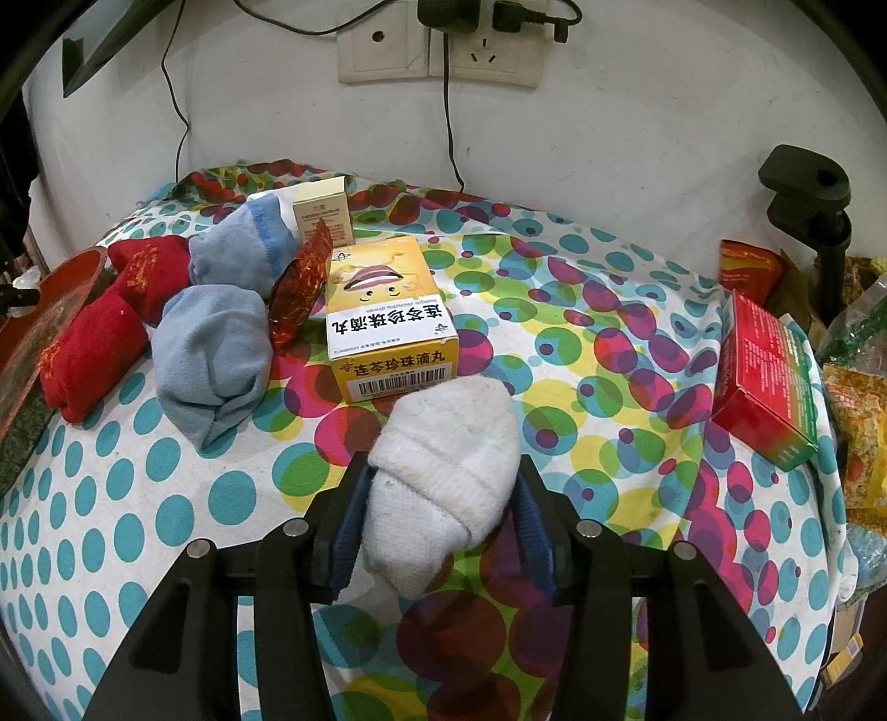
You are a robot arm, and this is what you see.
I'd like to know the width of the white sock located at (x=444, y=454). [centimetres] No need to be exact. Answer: About 4 cm.
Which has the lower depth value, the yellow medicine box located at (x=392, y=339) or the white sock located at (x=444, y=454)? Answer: The white sock.
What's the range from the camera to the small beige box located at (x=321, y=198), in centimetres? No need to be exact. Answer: About 15 cm.
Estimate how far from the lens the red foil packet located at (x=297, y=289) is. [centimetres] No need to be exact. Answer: About 14 cm.
